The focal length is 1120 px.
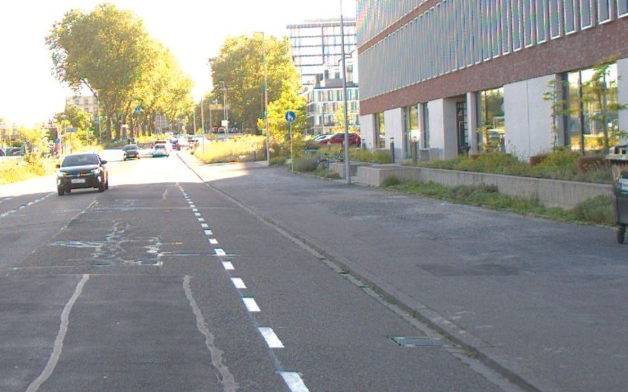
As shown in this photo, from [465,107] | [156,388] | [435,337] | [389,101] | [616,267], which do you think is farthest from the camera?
[389,101]

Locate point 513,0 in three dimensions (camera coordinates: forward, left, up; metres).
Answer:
(37.06, -6.46, 6.08)

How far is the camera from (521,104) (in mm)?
37115

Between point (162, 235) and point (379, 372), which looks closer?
point (379, 372)

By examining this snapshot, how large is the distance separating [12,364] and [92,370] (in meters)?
0.58

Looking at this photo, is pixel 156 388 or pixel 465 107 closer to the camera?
pixel 156 388

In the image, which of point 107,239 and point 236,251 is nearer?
point 236,251

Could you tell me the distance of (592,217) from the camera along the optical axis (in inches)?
778

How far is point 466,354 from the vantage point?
28.8 feet

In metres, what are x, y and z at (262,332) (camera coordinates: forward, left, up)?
(9.36, 0.43, -1.08)

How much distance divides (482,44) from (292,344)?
112 feet

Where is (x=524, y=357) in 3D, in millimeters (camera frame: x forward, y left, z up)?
(8386, -1514, -1113)

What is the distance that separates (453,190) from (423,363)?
21.6 m

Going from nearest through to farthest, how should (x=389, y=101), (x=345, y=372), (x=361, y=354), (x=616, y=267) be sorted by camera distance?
(x=345, y=372) < (x=361, y=354) < (x=616, y=267) < (x=389, y=101)

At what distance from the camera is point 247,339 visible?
903 cm

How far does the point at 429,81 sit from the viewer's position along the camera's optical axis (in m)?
52.1

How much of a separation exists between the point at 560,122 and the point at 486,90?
366 inches

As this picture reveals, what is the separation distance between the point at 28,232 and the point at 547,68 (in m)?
18.3

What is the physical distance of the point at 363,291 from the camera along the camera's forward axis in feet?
39.9

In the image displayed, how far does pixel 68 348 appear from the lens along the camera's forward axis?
8.34m

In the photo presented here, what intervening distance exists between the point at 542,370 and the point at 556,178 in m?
16.3

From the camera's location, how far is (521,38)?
36617mm

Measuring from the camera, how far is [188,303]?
10.8 metres
